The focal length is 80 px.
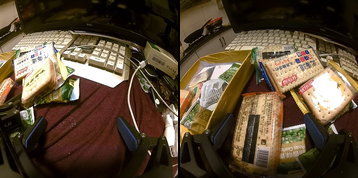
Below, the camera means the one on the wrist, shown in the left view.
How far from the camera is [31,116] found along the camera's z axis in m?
0.092

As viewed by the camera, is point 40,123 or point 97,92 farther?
point 97,92

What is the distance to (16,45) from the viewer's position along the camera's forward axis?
0.222 meters

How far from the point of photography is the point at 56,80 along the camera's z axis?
0.100m

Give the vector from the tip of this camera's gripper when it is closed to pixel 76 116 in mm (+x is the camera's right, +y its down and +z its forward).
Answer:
(-6, -5, -19)

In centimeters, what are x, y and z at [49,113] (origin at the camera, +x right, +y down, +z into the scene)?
(-5.6, 3.5, 10.6)

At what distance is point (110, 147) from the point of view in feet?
0.276

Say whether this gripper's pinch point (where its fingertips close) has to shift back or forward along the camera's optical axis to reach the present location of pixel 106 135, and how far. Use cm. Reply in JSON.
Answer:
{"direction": "back", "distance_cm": 3.3}

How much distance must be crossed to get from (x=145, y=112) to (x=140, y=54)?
16.6cm

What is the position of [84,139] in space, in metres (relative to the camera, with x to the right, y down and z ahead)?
(-0.005, 0.061, 0.090)

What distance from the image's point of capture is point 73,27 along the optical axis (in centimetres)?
22.1

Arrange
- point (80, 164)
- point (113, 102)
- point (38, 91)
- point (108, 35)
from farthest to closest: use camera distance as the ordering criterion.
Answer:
point (108, 35) → point (113, 102) → point (38, 91) → point (80, 164)

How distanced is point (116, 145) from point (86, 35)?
0.862 feet

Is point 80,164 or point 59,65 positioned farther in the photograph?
point 59,65

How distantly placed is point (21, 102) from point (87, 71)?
130 mm

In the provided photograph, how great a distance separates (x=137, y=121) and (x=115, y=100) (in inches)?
1.95

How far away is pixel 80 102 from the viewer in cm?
12.2

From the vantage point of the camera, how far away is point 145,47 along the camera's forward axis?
168mm

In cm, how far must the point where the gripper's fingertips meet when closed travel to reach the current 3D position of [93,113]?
2.3

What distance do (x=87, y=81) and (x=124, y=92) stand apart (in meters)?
0.067

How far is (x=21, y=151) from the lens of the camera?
36mm

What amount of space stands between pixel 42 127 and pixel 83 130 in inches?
2.06

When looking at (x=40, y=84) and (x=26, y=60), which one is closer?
(x=40, y=84)

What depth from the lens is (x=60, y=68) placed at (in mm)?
101

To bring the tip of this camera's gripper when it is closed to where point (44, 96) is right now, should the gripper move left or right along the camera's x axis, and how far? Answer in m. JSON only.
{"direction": "left", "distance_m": 0.052}

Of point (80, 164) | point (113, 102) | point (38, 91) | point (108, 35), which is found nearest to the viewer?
point (80, 164)

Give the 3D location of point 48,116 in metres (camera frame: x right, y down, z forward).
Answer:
(-0.057, 0.038, 0.103)
